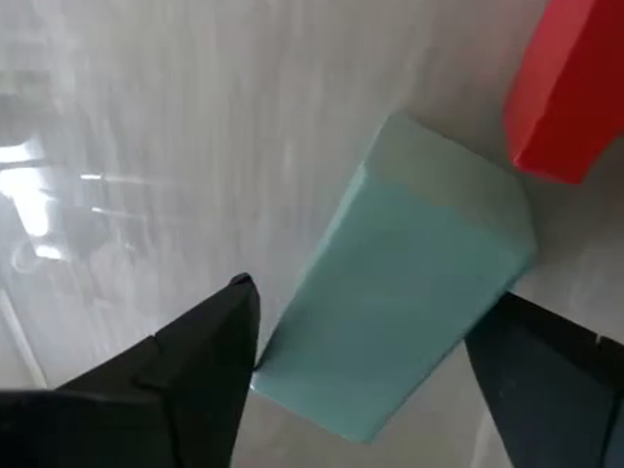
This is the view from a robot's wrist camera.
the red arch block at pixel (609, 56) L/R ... Right
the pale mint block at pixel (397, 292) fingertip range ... 3.3 cm
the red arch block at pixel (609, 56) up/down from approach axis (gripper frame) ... Up by 5.5 cm
